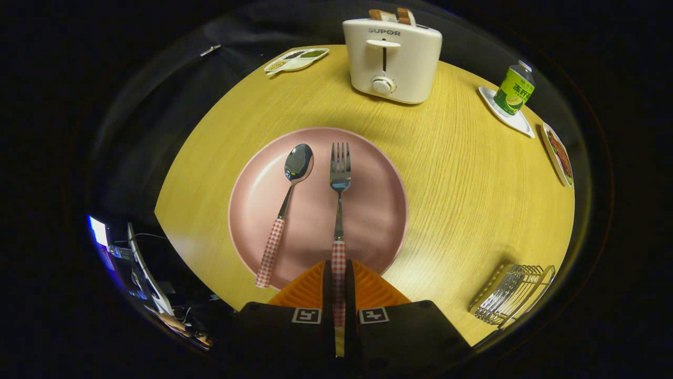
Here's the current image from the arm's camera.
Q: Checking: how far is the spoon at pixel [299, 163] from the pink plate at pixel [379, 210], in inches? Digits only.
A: 4.4
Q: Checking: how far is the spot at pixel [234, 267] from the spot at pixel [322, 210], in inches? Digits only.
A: 6.3
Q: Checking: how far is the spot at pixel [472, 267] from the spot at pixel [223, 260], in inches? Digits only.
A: 13.3
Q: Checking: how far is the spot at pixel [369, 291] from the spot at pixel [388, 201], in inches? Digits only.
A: 4.5
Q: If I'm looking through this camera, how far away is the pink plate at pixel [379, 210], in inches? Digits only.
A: 7.1
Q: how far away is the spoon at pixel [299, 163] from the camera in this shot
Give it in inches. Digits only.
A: 7.8
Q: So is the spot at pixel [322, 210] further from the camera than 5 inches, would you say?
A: Yes.
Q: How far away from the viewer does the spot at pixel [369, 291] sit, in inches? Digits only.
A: 3.5
